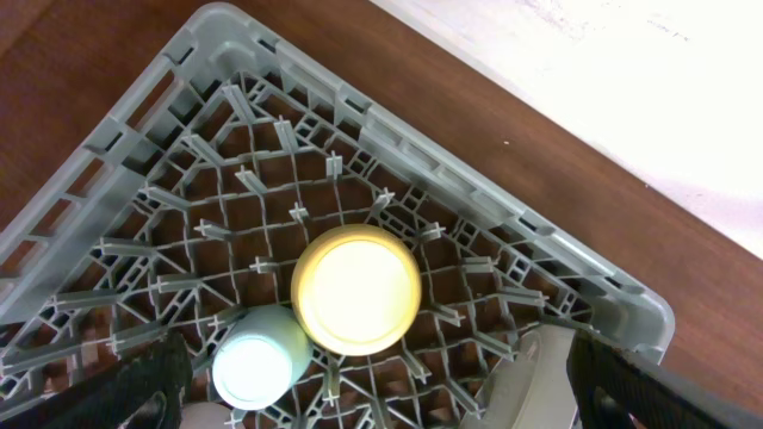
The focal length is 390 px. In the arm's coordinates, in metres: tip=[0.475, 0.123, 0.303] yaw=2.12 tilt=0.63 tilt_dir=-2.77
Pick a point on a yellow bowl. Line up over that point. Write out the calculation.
Yellow bowl: pixel (355, 279)
Where the gripper would land: (346, 301)
Offset right in the image ≈ 0.007 m
Offset up in the image ≈ 0.018 m
Image right, in the arm's axes = (cos(yaw), sin(yaw)) = (cos(2.12), sin(2.12)) = (-0.522, 0.853)
Image up, in the arm's axes = (-sin(yaw), cos(yaw)) = (-0.853, -0.522)
Move = offset right × image right + offset up × image up = 0.007 × (-0.522, 0.853) + 0.018 × (-0.853, -0.522) = (-0.019, -0.003) m
Goal = tip + move = (0.475, 0.123) + (-0.019, -0.003) = (0.456, 0.120) m
Length of the move = √((-0.019)² + (-0.003)²) = 0.019 m
Lined up already (within 0.02 m)? 0.019 < 0.02, so yes
